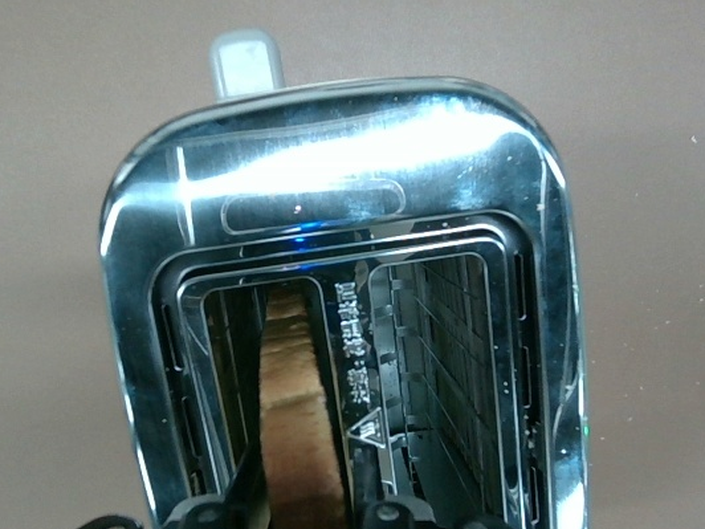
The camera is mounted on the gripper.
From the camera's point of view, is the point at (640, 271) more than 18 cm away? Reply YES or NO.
YES.
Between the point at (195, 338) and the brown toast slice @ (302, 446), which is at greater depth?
The point at (195, 338).
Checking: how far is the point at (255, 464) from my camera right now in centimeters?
Roughly 14.3 cm.
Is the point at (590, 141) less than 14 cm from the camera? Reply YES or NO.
NO.
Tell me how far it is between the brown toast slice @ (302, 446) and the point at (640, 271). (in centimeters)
Roughly 31.4 cm.
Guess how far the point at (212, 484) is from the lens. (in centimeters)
Roughly 16.5 cm.
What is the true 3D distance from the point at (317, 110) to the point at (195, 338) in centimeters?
Roughly 7.9 cm.
